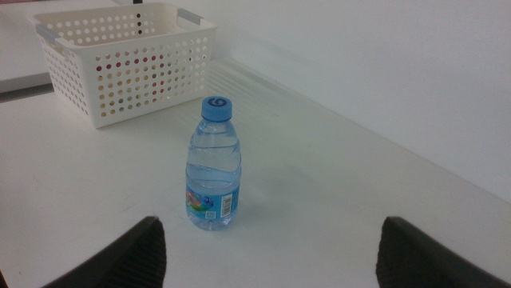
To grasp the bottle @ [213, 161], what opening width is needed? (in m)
It measures about 0.058 m.
